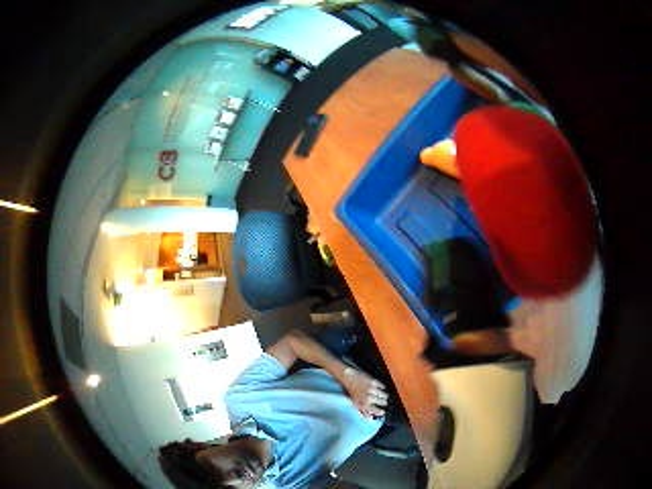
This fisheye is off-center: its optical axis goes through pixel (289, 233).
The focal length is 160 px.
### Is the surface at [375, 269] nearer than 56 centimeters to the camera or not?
yes

